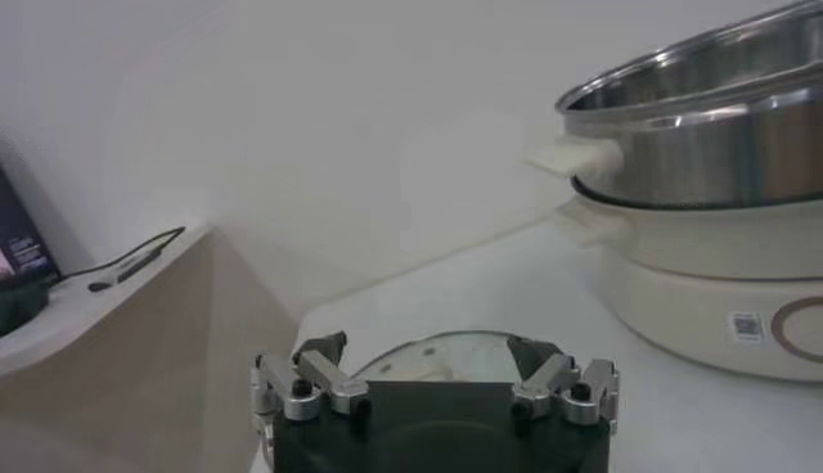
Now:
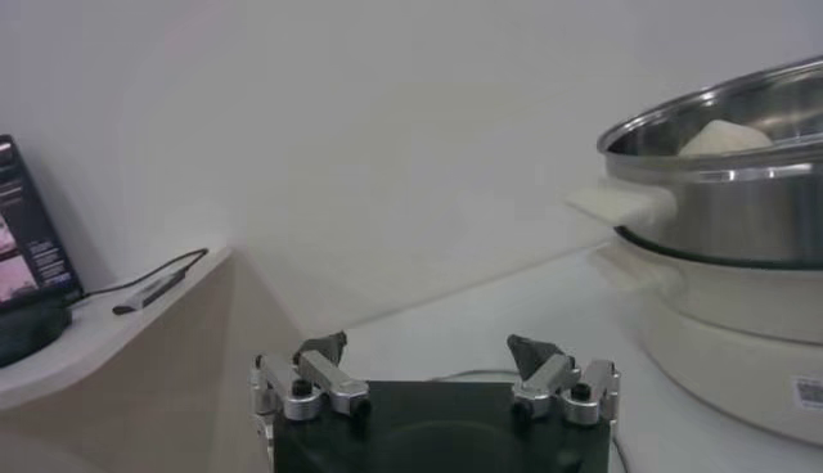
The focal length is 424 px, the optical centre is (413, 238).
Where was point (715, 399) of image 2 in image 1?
[667, 341]
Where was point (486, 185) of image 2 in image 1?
[458, 156]
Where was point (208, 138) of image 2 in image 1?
[179, 116]
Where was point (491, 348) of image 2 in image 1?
[465, 312]
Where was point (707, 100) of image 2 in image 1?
[662, 62]
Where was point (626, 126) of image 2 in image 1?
[585, 88]
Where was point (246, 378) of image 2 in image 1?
[230, 355]
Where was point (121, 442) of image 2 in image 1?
[110, 424]
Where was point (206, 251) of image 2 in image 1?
[183, 229]
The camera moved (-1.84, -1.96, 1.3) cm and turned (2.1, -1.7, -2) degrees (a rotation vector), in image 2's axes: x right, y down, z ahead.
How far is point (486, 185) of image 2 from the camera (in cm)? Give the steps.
In image 1: (458, 156)
Lens distortion: small
Without the rotation = (458, 156) rotated by (-2.1, 1.7, 2) degrees = (473, 174)
Disparity in x = 473 - 486 = -13 px
Pixels from centre = 473 - 413 = 60 px
Depth = (focal length · move right - pixels from centre · move ahead) / disparity = (424 · (-1.84) - 60 · 1.3) / (-13) = (-780.16 - 78) / (-13) = -858.16 / (-13) = 66.0 cm
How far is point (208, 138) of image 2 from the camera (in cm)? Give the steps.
In image 1: (179, 116)
Lens distortion: small
Without the rotation = (179, 116) rotated by (-2.1, 1.7, 2) degrees = (201, 127)
Disparity in y = 127 - 138 = -11 px
Pixels from centre = 127 - 238 = -111 px
Depth = (focal length · move down - pixels from centre · move ahead) / disparity = (424 · (-1.96) - (-111) · 1.3) / (-11) = (-831.04 - (-144.3)) / (-11) = -686.74 / (-11) = 62.4 cm
